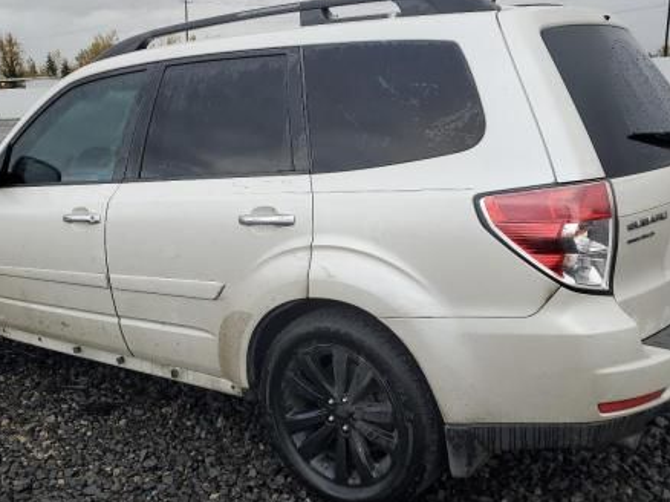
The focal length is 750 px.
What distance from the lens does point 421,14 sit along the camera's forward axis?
2.68m

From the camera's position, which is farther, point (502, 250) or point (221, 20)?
point (221, 20)

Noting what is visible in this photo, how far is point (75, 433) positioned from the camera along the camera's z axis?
141 inches

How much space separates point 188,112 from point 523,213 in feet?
5.16

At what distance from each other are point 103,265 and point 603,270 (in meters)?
2.12

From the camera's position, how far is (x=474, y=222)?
2330 millimetres

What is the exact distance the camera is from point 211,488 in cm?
305

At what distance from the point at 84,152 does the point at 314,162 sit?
145 cm

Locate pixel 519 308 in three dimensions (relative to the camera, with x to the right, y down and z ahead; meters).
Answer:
(0.56, 0.17, 2.30)

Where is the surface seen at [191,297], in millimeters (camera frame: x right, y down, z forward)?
(-582, 190, 3039)

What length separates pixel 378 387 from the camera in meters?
2.66

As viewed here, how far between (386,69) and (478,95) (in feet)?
1.26

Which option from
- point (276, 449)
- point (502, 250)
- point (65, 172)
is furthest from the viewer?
point (65, 172)

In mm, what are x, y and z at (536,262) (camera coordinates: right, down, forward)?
(601, 35, 2262)

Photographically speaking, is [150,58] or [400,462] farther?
[150,58]

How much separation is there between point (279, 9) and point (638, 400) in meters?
2.04

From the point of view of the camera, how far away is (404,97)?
2.61m

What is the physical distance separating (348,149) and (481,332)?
811 mm

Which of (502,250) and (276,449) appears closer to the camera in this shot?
(502,250)

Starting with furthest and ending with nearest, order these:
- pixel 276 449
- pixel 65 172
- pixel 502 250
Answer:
1. pixel 65 172
2. pixel 276 449
3. pixel 502 250

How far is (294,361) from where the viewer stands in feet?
9.21

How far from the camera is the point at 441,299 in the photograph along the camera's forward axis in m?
2.40

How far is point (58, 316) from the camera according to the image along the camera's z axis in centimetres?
368
